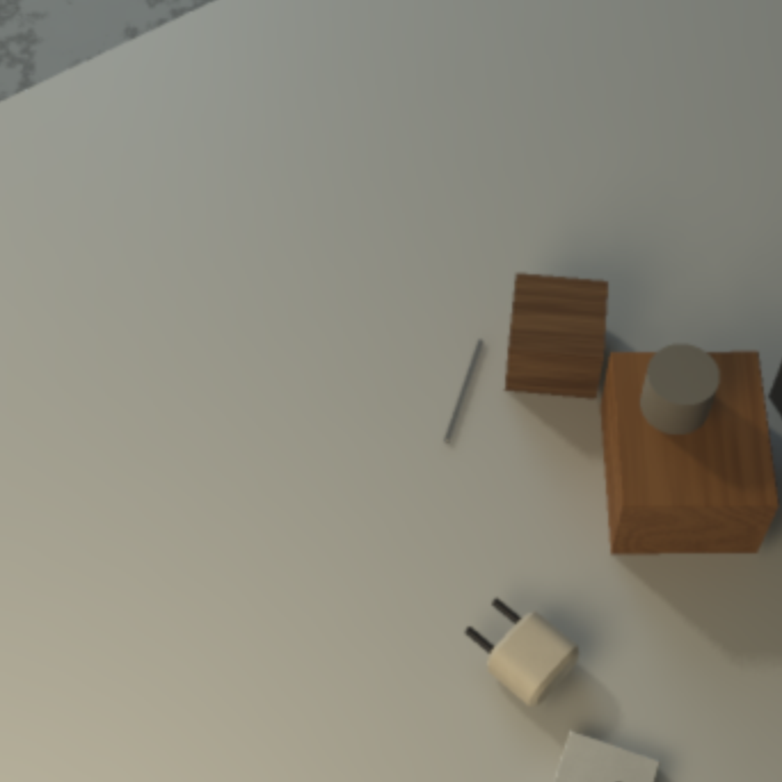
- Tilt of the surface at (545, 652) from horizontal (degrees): 1
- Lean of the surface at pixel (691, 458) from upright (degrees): 90
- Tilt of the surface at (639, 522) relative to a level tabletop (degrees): 90
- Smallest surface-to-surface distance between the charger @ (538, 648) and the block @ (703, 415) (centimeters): 5.2
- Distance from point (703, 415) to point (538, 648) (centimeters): 13.1
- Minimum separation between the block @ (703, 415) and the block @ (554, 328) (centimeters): 0.5
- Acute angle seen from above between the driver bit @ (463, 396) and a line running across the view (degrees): 72
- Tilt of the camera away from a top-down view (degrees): 31
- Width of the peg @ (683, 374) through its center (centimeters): 3.3
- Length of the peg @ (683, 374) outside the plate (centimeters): 2.7
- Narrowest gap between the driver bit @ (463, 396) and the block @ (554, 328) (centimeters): 1.3
